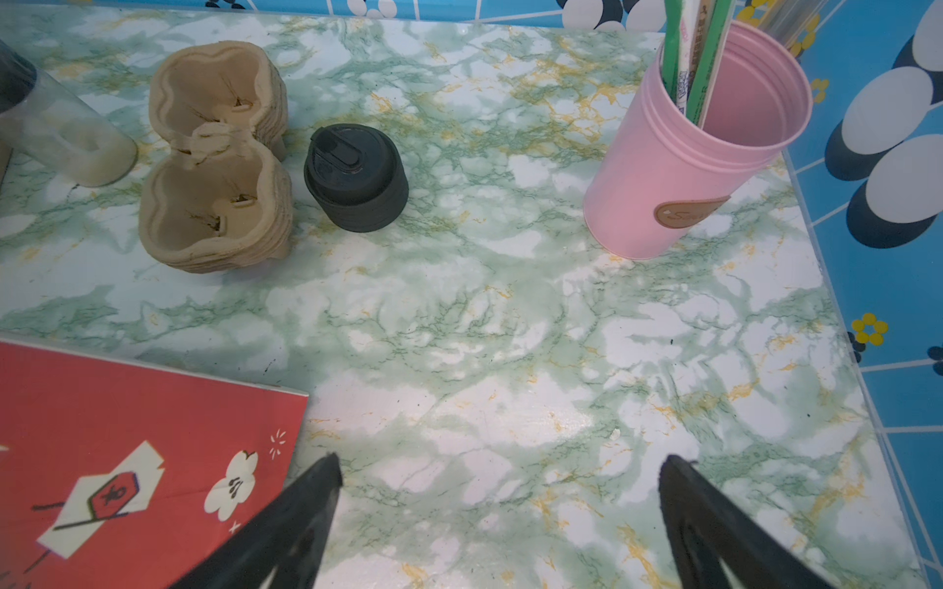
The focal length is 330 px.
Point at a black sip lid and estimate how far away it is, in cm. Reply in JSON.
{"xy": [355, 176], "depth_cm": 29.5}
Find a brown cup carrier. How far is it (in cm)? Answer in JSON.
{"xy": [214, 217], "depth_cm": 30.6}
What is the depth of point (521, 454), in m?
0.278
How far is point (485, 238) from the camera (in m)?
0.341
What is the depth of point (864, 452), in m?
0.291
